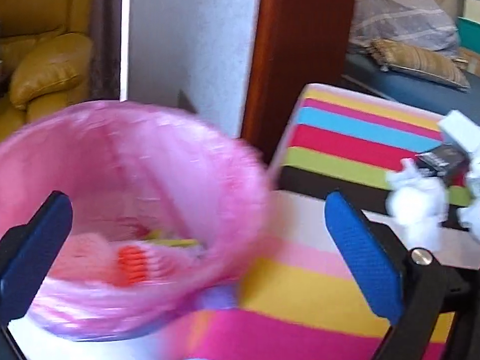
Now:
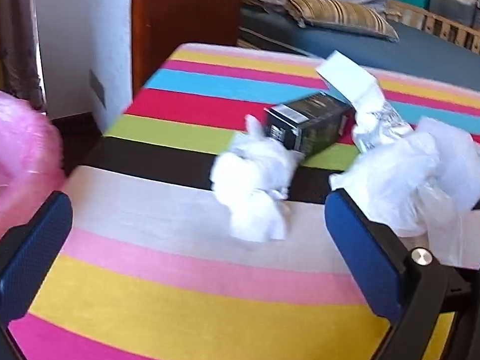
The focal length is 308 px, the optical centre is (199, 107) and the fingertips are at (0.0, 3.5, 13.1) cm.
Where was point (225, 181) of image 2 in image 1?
[404, 209]
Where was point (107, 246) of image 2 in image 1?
[329, 259]
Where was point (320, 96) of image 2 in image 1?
[447, 146]
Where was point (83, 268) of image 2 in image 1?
[314, 277]
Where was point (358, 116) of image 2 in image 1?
[473, 164]
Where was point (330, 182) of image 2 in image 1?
[457, 214]
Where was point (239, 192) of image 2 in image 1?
[415, 217]
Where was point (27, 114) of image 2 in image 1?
[221, 137]
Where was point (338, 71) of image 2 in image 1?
[457, 127]
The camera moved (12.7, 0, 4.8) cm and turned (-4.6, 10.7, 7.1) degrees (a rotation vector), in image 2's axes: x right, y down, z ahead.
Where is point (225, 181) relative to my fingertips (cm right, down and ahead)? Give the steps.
In image 1: (404, 209)
Lens distortion: too large to triangulate
Depth ≈ 19.4 cm
Right of the camera ≈ 1.7 cm
Down from the camera ≈ 4.8 cm
Offset = (right, down, depth) - fingertips = (1.7, 4.8, 19.4) - (0.0, 3.5, 13.1) = (1.7, 1.3, 6.3) cm
Between the fingers? no
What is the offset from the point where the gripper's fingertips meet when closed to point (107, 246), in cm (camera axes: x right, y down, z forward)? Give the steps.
In image 1: (329, 259)
Lens distortion: too large to triangulate
Depth ≈ 17.3 cm
Right of the camera ≈ -5.8 cm
Down from the camera ≈ 8.7 cm
Offset = (right, down, depth) - fingertips = (-5.8, 8.7, 17.3) - (0.0, 3.5, 13.1) = (-5.8, 5.2, 4.2) cm
Between the fingers? no
